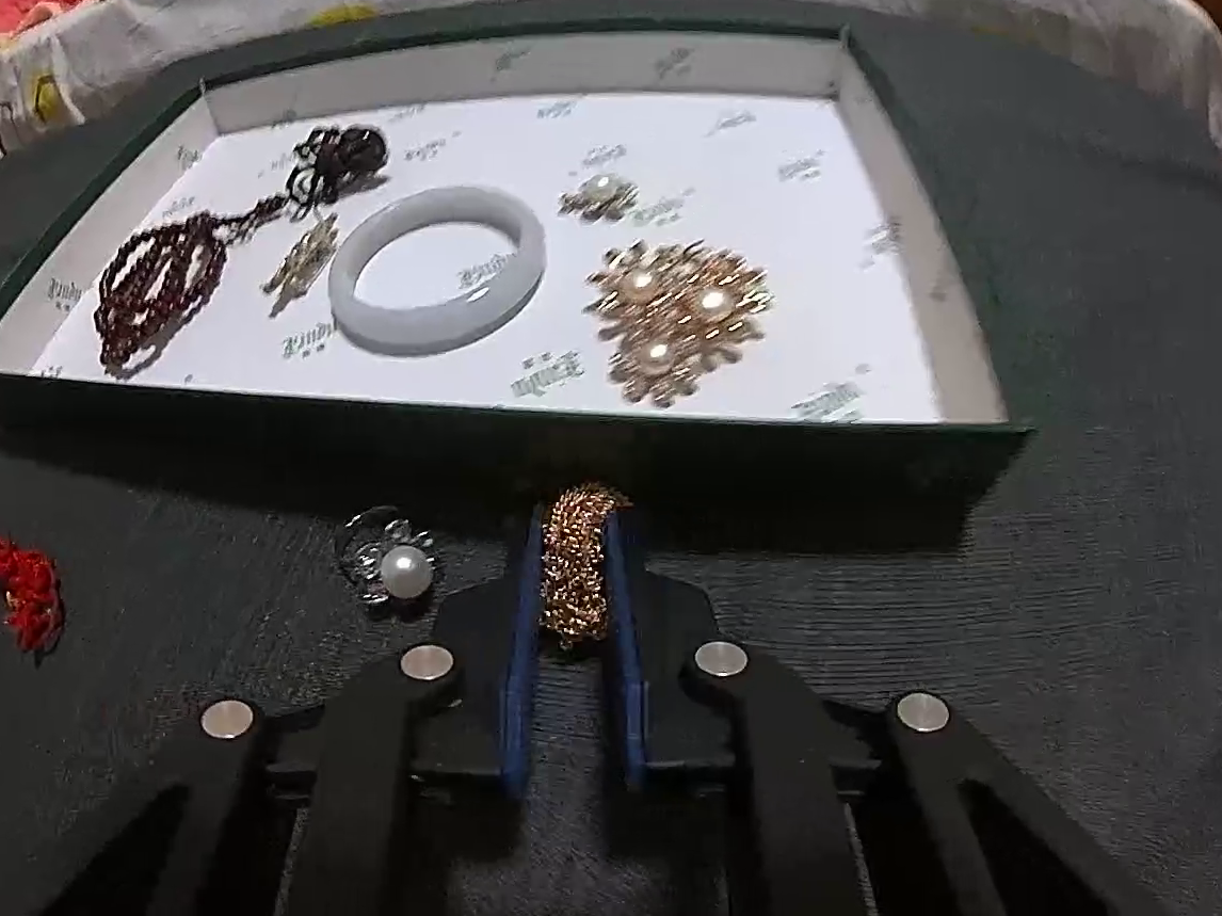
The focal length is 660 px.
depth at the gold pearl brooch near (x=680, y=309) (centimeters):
16
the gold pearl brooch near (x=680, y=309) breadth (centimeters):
5
